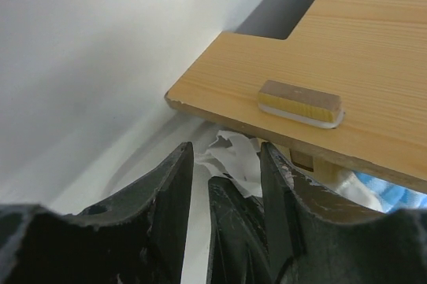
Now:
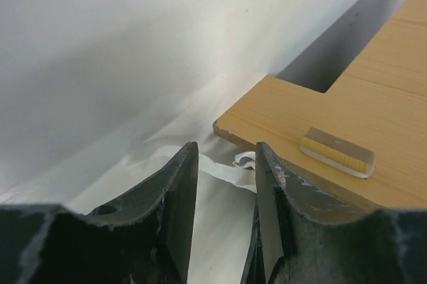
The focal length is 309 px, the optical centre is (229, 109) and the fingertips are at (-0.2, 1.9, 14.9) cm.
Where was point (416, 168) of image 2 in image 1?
[392, 106]
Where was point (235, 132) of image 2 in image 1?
[188, 101]
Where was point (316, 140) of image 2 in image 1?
[272, 93]
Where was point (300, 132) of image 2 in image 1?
[257, 88]
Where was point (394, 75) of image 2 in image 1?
[363, 5]
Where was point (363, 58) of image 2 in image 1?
out of view
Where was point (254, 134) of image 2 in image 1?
[208, 99]
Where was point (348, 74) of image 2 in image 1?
[311, 13]
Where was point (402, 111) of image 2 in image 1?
[374, 43]
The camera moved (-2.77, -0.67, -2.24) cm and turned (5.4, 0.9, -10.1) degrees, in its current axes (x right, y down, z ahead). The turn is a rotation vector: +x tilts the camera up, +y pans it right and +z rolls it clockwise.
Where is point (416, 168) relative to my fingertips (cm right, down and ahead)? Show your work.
In image 1: (392, 106)
Lens distortion: small
Corrected for the turn = (392, 106) rotated by (-5.4, -0.9, 10.1) degrees = (383, 163)
Shift in x = 383 - 416 = -33 px
Pixels from centre = 383 - 229 = 154 px
Depth = (focal length × move right - pixels from centre × move ahead) / shift = (309 × (-2.77) - 154 × (-2.24)) / (-33) = (-855.93 - (-344.96)) / (-33) = -510.97 / (-33) = 15.5 cm
Right of the camera = (x - centre x) × depth / focal length = (416 - 229) × 15.5 / 309 = 9.4 cm
Down from the camera = (y - centre y) × depth / focal length = (168 - 109) × 15.5 / 309 = 3.0 cm
Offset = (right, down, depth) - fingertips = (9.4, 3.0, 15.5) - (-0.2, 1.9, 14.9) = (9.6, 1.1, 0.6) cm
Would closing now pinch that exact spot? no
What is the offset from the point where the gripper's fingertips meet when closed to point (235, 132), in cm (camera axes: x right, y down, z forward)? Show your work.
In image 1: (188, 101)
Lens distortion: small
Corrected for the turn = (188, 101) rotated by (-5.4, -0.9, 10.1) degrees = (183, 122)
Shift in x = 183 - 235 = -52 px
Pixels from centre = 183 - 229 = -46 px
Depth = (focal length × move right - pixels from centre × move ahead) / shift = (309 × (-2.77) - (-46) × (-2.24)) / (-52) = (-855.93 - 103.04) / (-52) = -958.97 / (-52) = 18.4 cm
Right of the camera = (x - centre x) × depth / focal length = (235 - 229) × 18.4 / 309 = 0.4 cm
Down from the camera = (y - centre y) × depth / focal length = (132 - 109) × 18.4 / 309 = 1.4 cm
Offset = (right, down, depth) - fingertips = (0.4, 1.4, 18.4) - (-0.2, 1.9, 14.9) = (0.6, -0.5, 3.5) cm
Would closing now pinch that exact spot? no
